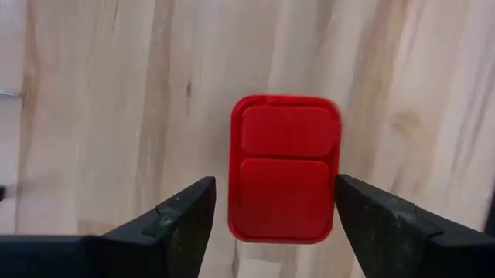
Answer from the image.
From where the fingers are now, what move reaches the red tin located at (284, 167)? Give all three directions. Right 0.5 cm, up 0.9 cm and back 0.2 cm.
